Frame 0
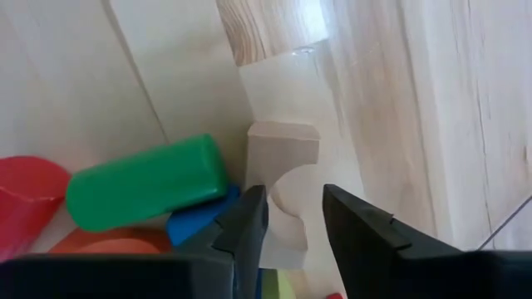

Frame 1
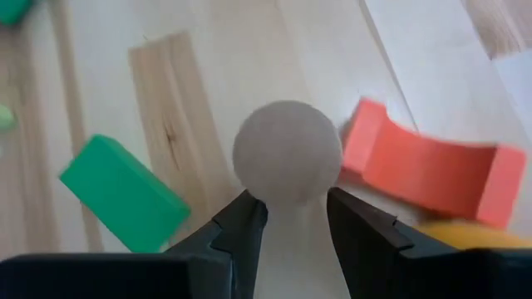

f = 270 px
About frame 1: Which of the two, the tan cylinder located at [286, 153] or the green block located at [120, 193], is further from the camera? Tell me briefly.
The green block, by depth.
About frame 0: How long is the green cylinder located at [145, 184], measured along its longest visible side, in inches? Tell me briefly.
It's about 2.6 inches long.
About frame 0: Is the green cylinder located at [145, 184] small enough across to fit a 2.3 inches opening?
yep
